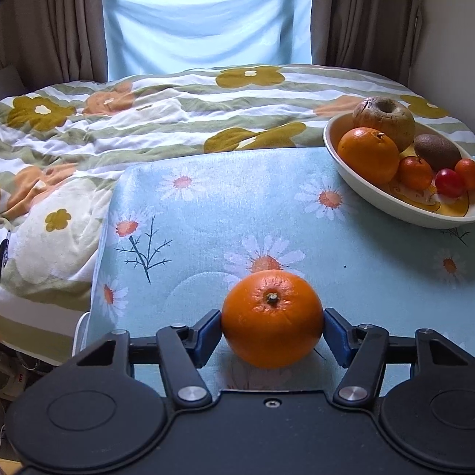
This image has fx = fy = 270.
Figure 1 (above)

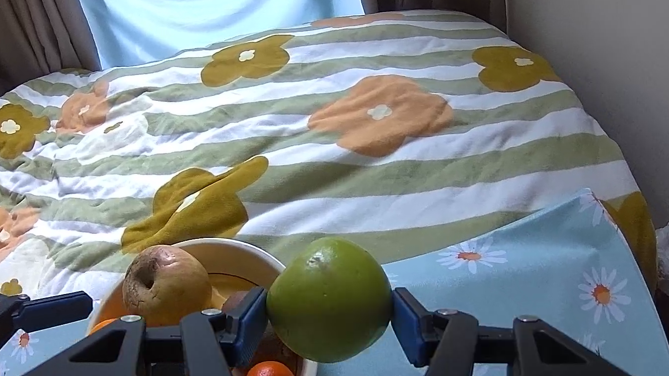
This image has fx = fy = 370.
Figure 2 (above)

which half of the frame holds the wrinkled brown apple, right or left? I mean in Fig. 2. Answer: left
